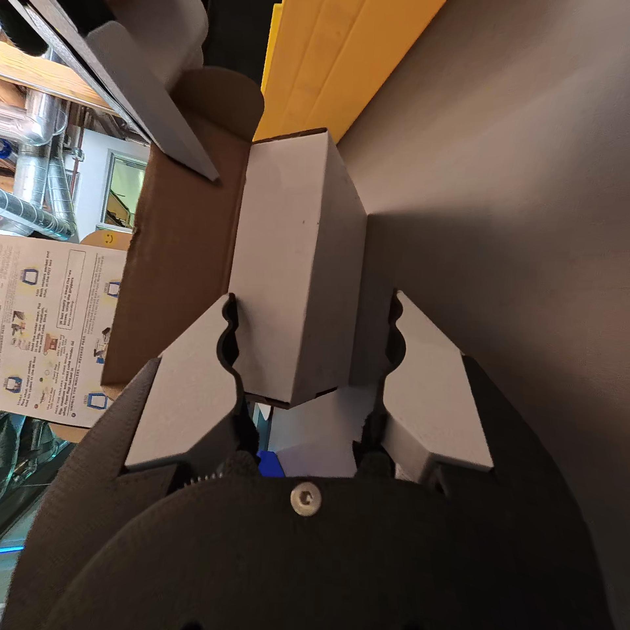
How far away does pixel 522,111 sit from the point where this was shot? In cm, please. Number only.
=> 11.9
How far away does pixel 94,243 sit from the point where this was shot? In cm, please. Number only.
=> 42.7
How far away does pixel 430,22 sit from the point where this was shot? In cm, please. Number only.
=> 19.3
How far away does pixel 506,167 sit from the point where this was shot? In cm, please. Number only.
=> 12.2
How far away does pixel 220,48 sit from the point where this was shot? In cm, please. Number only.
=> 76.2
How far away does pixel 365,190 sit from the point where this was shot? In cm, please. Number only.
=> 25.0
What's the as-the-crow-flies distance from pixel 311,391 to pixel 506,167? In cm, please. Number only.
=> 14.6
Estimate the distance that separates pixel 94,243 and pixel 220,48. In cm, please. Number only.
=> 73.9
